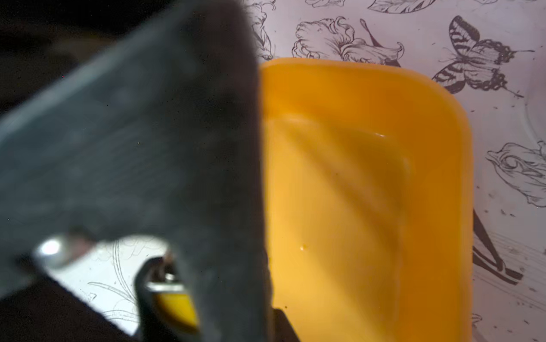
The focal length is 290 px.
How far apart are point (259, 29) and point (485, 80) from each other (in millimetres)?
219

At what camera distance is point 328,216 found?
25.3cm

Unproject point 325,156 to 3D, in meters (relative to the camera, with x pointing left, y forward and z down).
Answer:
(-0.044, 0.273, -0.013)

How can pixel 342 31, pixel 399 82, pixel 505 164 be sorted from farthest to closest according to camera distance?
pixel 342 31 > pixel 505 164 > pixel 399 82

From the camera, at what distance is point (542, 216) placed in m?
0.25

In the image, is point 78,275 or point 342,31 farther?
point 342,31

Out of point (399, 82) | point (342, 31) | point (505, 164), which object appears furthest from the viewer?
point (342, 31)

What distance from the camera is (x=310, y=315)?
0.743 feet

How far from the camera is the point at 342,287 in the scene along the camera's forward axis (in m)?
0.23

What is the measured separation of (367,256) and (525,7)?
0.894 feet

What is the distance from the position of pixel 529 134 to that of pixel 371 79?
0.14 m

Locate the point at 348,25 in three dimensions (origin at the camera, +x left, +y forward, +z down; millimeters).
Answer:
(-77, 333, -147)

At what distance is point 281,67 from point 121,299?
0.23 meters

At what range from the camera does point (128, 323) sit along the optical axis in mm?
226

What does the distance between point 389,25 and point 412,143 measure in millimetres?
138

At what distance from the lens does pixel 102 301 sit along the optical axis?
0.23 m

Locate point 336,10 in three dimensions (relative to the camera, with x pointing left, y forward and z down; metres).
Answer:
(-0.067, 0.344, -0.169)

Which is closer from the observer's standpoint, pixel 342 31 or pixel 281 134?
pixel 281 134

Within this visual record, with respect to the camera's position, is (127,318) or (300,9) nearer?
(127,318)

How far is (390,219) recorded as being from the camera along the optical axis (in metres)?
0.25

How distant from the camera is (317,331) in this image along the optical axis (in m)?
0.22

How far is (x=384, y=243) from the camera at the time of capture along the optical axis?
0.24m

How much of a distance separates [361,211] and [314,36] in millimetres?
186
